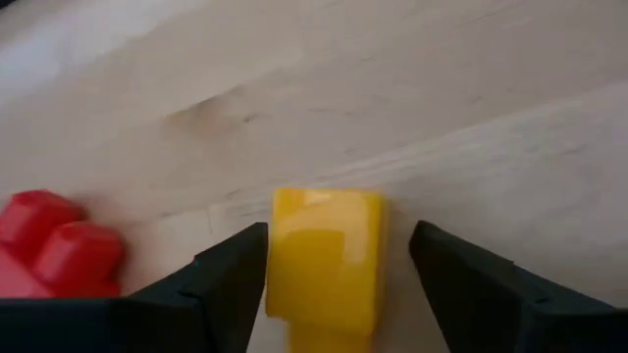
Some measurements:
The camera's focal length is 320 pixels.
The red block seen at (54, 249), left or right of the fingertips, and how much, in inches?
The left-right offset of the red block seen at (54, 249) with respect to the end effector is 4.5 in left.
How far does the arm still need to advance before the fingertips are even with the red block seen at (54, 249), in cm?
The forward distance from the fingertips along the gripper's axis to the red block seen at (54, 249) is 1.2 cm.
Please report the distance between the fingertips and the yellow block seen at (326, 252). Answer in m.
Measured from the fingertips, the yellow block seen at (326, 252) is 0.017 m away.
